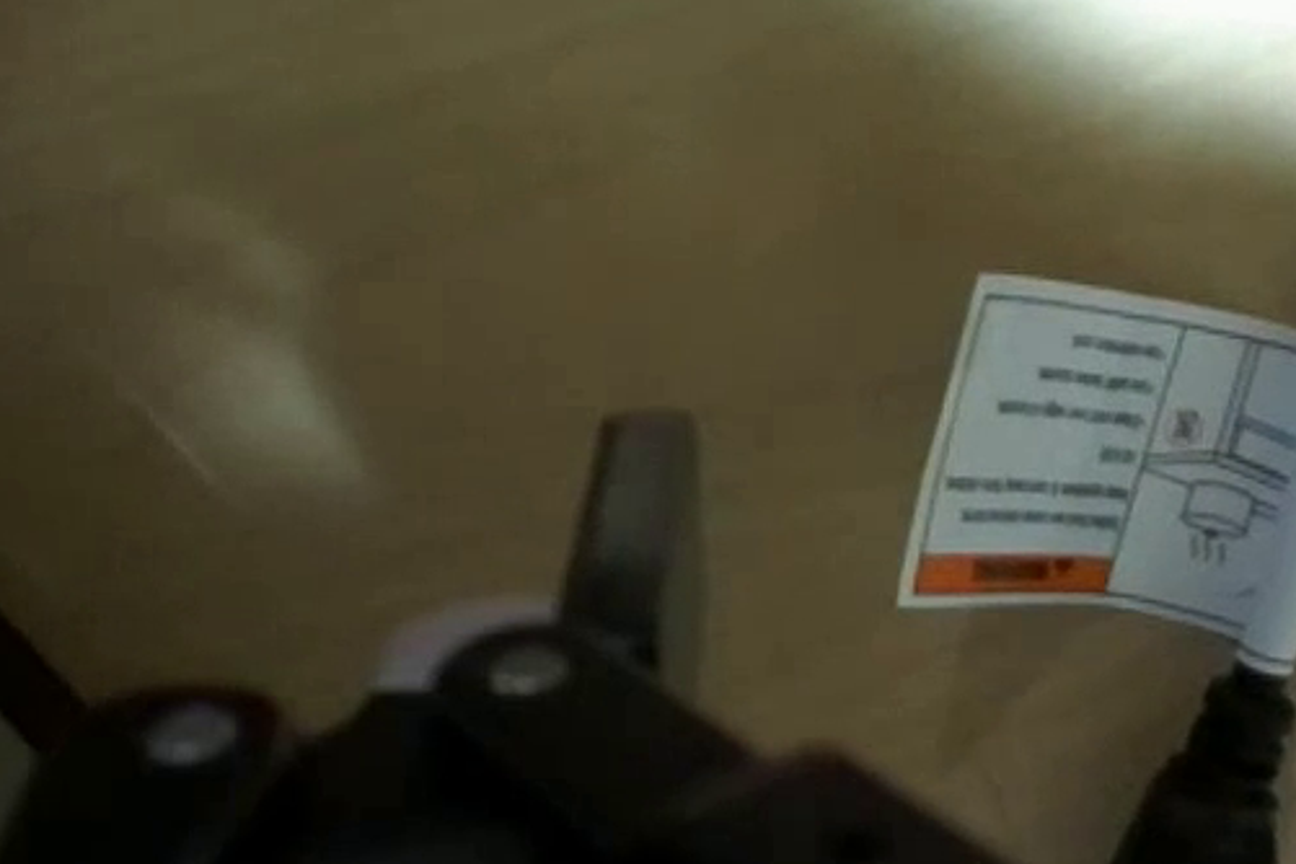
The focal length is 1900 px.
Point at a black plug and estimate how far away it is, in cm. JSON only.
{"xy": [1206, 823], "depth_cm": 26.0}
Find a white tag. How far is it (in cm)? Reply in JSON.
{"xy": [1149, 428], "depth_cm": 26.7}
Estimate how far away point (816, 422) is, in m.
0.272
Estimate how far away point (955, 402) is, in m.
0.246
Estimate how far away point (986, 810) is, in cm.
28.0
